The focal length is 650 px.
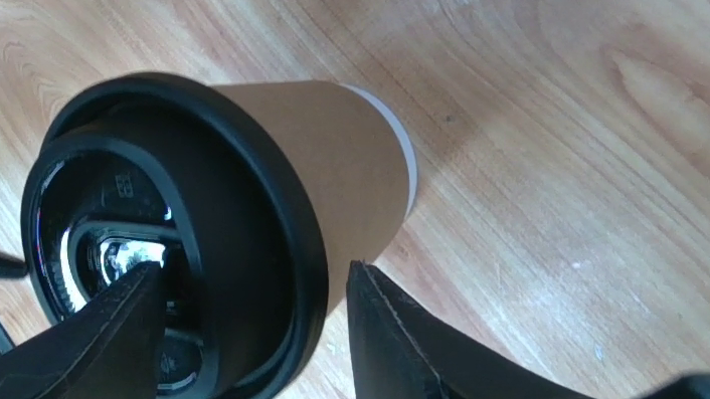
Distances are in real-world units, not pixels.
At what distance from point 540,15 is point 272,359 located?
0.396 ft

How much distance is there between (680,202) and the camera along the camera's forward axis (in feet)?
0.62

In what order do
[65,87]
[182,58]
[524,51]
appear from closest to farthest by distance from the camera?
1. [524,51]
2. [182,58]
3. [65,87]

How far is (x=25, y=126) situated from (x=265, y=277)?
0.804ft

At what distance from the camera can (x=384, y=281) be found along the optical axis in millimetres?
129

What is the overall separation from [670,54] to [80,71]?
23.4cm

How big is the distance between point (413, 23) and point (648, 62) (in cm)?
6.6

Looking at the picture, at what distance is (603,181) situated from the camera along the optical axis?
195 mm

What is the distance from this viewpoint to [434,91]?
0.21m

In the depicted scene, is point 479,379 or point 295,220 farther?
point 295,220

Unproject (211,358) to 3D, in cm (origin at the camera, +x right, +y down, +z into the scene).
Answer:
(-3.0, 3.3, 13.1)

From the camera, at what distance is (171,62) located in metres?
0.26

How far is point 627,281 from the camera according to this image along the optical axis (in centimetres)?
20.0

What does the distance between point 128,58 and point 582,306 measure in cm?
20.0

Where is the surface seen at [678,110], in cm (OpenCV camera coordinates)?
(8.2, -2.3, 18.2)

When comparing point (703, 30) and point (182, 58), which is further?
point (182, 58)

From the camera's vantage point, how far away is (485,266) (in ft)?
0.72

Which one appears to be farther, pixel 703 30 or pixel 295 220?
pixel 703 30

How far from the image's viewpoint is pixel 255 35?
0.775 ft

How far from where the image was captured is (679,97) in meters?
0.18

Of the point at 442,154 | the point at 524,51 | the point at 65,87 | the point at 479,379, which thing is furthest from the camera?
the point at 65,87

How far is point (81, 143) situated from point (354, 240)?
2.74 inches

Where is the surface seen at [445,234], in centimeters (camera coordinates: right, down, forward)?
(2.9, 1.2, 22.3)
